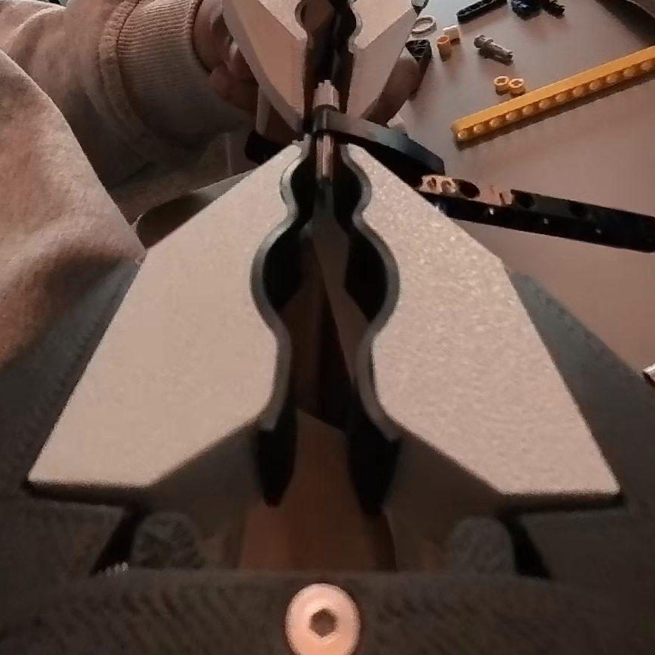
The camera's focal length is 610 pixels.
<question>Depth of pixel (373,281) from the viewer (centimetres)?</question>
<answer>approx. 10.3cm</answer>
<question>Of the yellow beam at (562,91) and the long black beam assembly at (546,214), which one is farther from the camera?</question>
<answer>the yellow beam</answer>
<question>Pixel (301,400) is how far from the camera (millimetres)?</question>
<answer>approx. 240mm</answer>
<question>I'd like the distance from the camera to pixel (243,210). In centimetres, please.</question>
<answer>approx. 10.4cm</answer>
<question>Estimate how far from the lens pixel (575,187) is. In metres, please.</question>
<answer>approx. 0.246m</answer>
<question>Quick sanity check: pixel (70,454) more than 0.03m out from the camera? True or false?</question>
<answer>true</answer>
